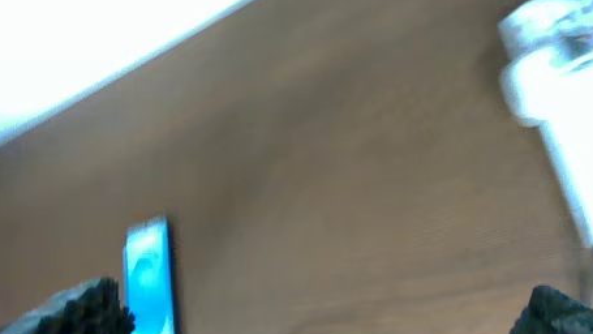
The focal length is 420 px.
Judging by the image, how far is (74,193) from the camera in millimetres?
645

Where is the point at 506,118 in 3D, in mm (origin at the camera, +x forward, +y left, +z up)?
(359, -186, 43)

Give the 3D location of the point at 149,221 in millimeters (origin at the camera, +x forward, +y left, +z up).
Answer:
(556, 186, -68)

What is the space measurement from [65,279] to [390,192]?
1.566ft

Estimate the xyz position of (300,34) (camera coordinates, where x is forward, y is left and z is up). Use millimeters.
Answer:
(497, -5, 157)

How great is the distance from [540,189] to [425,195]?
0.312ft

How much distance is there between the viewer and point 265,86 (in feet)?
1.662

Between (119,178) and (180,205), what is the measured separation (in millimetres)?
128

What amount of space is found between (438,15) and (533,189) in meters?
0.196

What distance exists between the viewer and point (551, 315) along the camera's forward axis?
0.265 ft

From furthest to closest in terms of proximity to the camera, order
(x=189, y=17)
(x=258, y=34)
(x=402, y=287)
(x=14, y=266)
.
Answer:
(x=14, y=266), (x=189, y=17), (x=258, y=34), (x=402, y=287)

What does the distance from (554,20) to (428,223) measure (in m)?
0.204

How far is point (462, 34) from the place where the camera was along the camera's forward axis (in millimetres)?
395

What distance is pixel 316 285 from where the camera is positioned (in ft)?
1.373

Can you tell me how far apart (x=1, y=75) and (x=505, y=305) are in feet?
2.331

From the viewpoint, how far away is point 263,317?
0.441 metres

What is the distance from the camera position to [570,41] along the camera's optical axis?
0.295m

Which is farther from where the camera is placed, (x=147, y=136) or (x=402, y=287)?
(x=147, y=136)

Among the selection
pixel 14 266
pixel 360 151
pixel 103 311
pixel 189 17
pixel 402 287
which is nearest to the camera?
pixel 103 311

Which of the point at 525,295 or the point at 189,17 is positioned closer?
the point at 525,295

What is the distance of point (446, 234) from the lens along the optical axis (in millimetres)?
366

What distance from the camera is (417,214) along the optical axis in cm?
38.2

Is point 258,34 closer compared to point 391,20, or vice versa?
point 391,20
